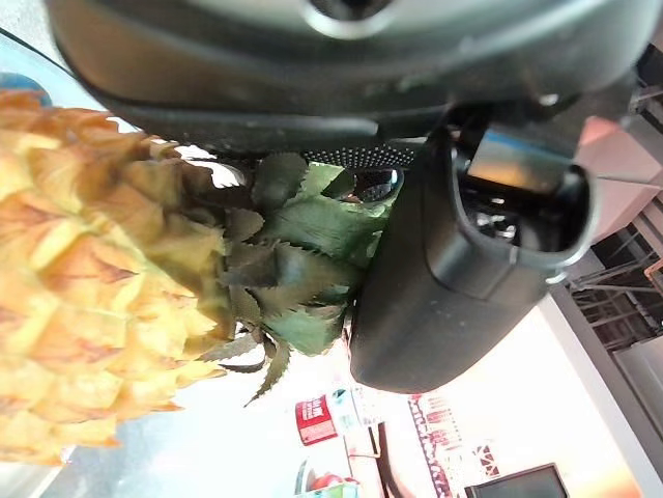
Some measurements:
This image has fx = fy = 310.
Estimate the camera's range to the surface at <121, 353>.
8.2 centimeters
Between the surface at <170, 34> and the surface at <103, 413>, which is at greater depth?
the surface at <103, 413>
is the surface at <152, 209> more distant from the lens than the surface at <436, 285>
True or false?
true
